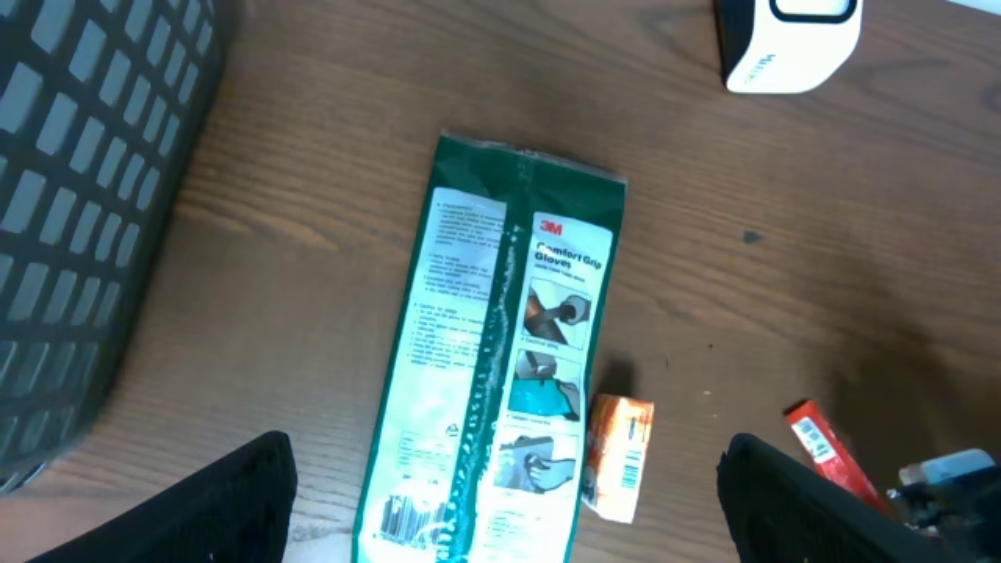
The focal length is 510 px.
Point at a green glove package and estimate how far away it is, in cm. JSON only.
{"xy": [471, 490], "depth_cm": 31.1}
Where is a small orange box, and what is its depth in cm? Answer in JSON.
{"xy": [620, 415], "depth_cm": 32.3}
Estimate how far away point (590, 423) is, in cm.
34.7
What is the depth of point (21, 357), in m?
0.23
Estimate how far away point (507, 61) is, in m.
0.41
